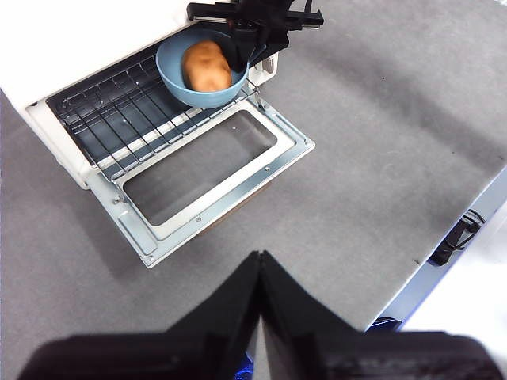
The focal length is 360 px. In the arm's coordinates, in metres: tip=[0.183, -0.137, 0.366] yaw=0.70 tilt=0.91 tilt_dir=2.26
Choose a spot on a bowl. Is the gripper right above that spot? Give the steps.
Bowl: at (178, 75)
Where the gripper would land: (260, 373)
Error right in the picture ~ -0.108 m
Error up in the picture ~ 0.355 m
Picture right, in the arm's axes = (cos(yaw), sin(yaw)) = (cos(0.70), sin(0.70)) = (0.765, 0.644)
Picture up, in the arm's axes = (-sin(yaw), cos(yaw)) = (-0.644, 0.765)
Move = error right * picture right + error up * picture up = -0.108 * (0.765, 0.644) + 0.355 * (-0.644, 0.765) = (-0.311, 0.202) m
New position = tip + move = (0.183, -0.137) + (-0.311, 0.202) = (-0.128, 0.065) m
Length of the move = sqrt((-0.311)**2 + 0.202**2) = 0.371 m
Lined up (within 0.02 m)? 0.371 >= 0.02, so no
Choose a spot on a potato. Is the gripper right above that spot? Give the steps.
Potato: at (208, 66)
Where the gripper would land: (260, 373)
Error right in the picture ~ -0.063 m
Error up in the picture ~ 0.342 m
Picture right, in the arm's axes = (cos(yaw), sin(yaw)) = (cos(0.70), sin(0.70)) = (0.765, 0.644)
Picture up, in the arm's axes = (-sin(yaw), cos(yaw)) = (-0.644, 0.765)
Move = error right * picture right + error up * picture up = -0.063 * (0.765, 0.644) + 0.342 * (-0.644, 0.765) = (-0.268, 0.221) m
New position = tip + move = (0.183, -0.137) + (-0.268, 0.221) = (-0.085, 0.084) m
Length of the move = sqrt((-0.268)**2 + 0.221**2) = 0.347 m
Lined up (within 0.02 m)? 0.347 >= 0.02, so no
